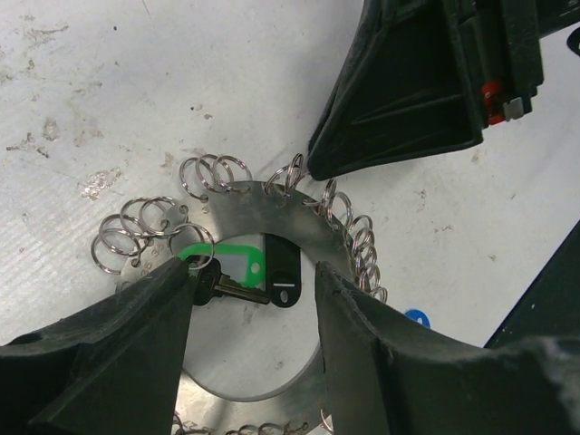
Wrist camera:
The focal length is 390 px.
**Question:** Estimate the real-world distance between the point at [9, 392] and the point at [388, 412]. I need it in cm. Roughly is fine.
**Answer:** 5

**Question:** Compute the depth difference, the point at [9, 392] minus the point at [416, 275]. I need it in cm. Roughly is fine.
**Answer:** -20

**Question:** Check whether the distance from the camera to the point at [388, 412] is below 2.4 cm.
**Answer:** No

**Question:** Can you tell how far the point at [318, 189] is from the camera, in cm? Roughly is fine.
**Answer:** 23

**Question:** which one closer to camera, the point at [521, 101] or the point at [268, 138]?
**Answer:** point at [521, 101]

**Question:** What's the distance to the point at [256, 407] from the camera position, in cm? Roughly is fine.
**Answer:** 20

